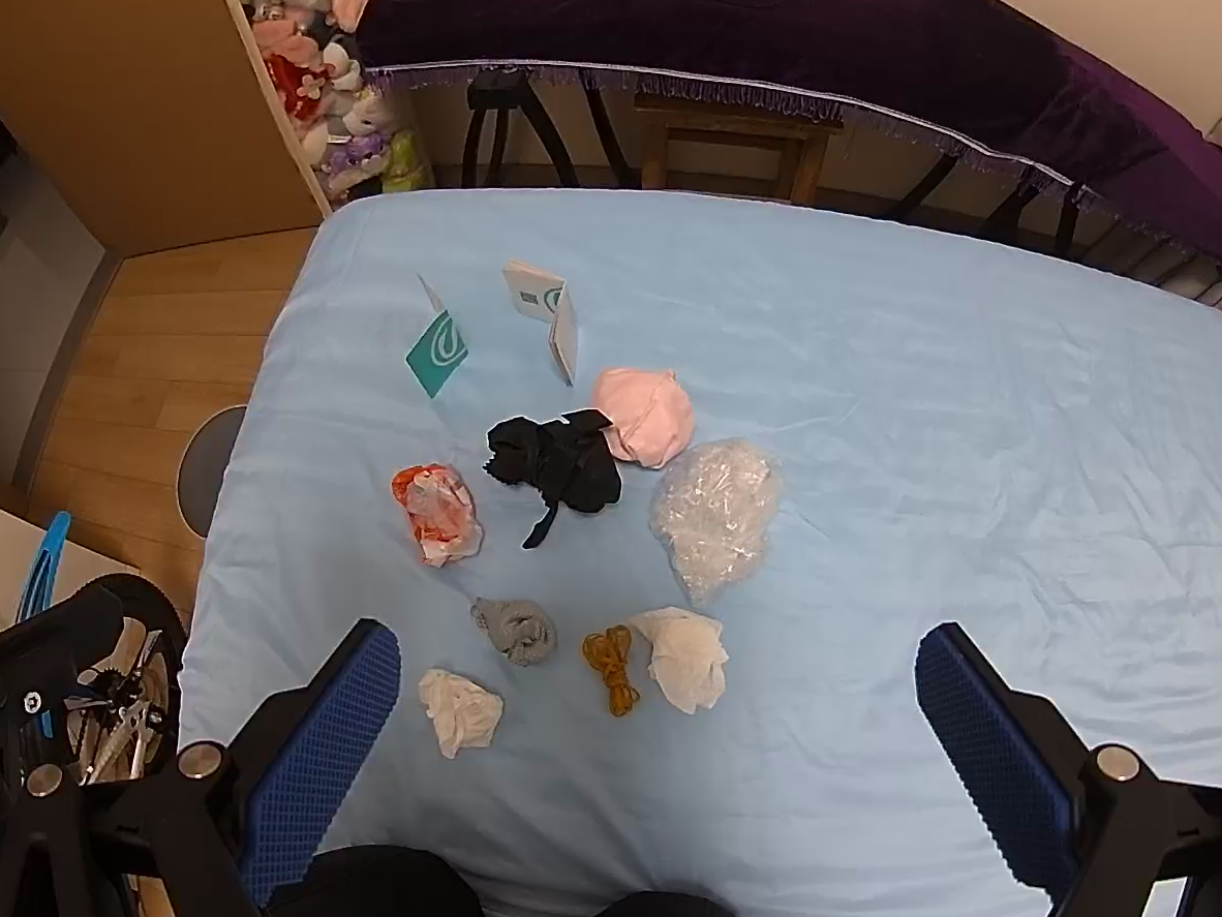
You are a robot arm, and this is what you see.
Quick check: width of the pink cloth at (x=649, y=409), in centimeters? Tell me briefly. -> Something like 7.7 centimetres.
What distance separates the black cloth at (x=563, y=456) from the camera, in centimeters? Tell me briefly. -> Depth: 49.4 centimetres.
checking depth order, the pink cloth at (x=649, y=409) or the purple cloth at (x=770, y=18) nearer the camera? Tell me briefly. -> It's the pink cloth.
